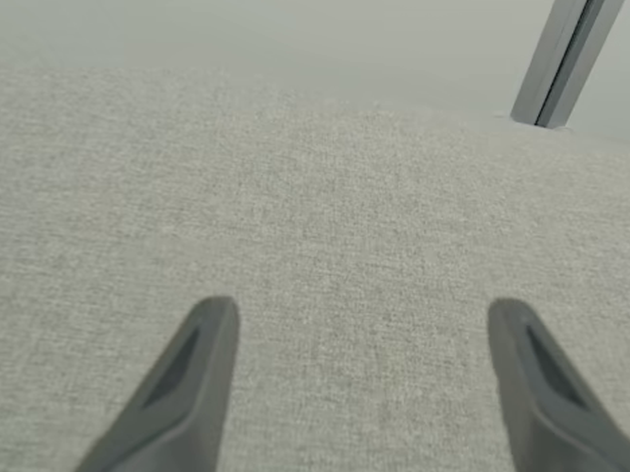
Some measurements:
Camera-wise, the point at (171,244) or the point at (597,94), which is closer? The point at (171,244) is closest.
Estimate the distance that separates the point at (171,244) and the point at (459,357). About 4.0 in.
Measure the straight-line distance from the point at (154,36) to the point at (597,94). ~17.9 in
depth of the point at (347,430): 6.8 in from the camera.
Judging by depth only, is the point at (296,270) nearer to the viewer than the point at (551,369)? no
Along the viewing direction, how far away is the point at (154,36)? 26.5 in, roughly.
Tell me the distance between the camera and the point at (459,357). Somewhere near 7.9 in.
